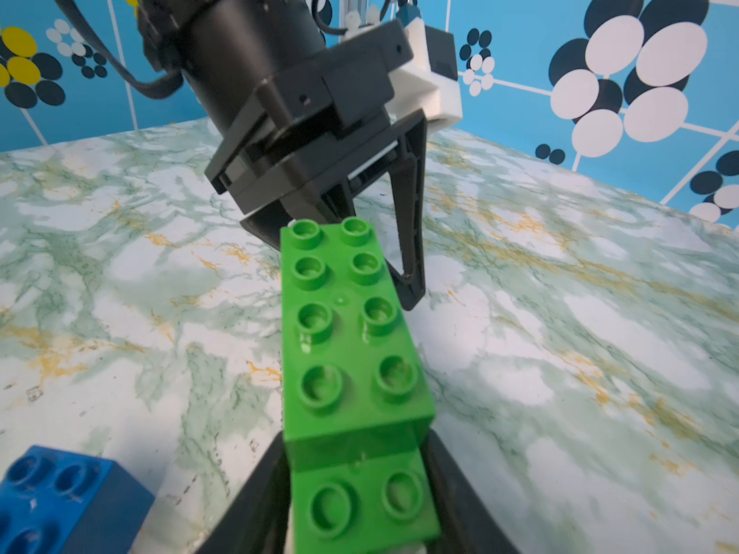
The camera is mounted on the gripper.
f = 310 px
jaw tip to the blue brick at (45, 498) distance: 4 inches
